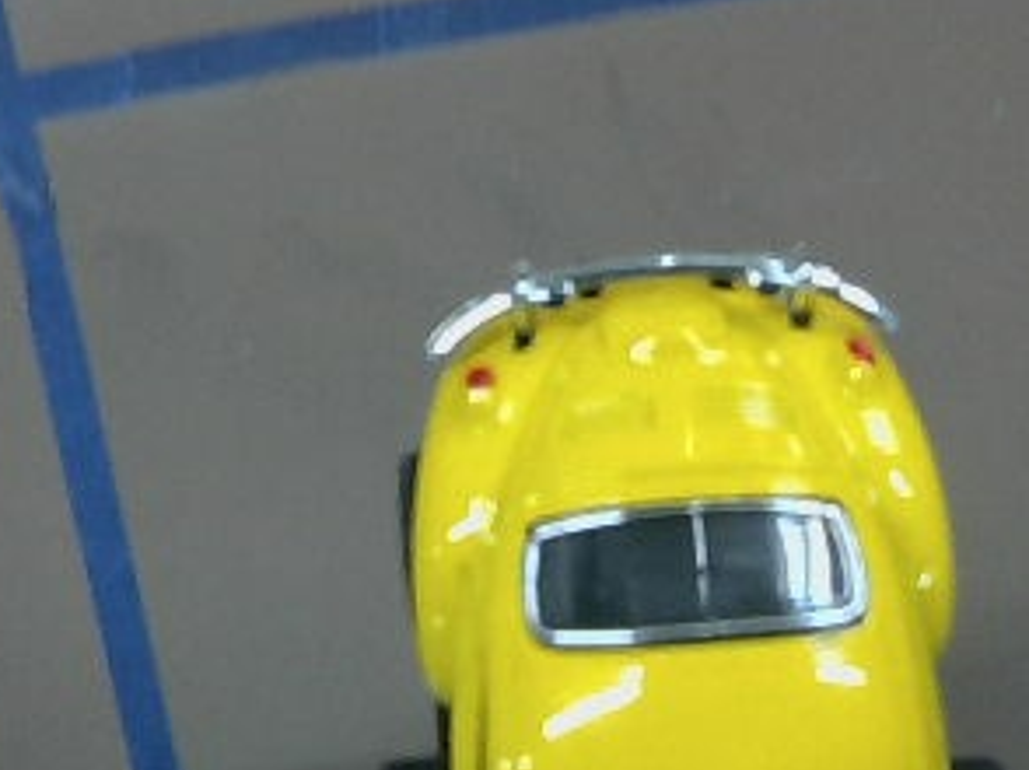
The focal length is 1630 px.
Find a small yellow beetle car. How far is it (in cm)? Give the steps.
Pixel: (684, 537)
Edge pixels: (433, 683), (933, 679)
Size in the image = √((933 − 433)² + (683 − 679)²) = 500 px
True size ≈ 4.2 cm
Distance from the camera = focal length × true size / size in the image = 1630 × 4.2 / 500 = 13.7 cm
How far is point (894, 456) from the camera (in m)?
0.137
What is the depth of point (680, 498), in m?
0.129
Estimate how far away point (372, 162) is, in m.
0.323
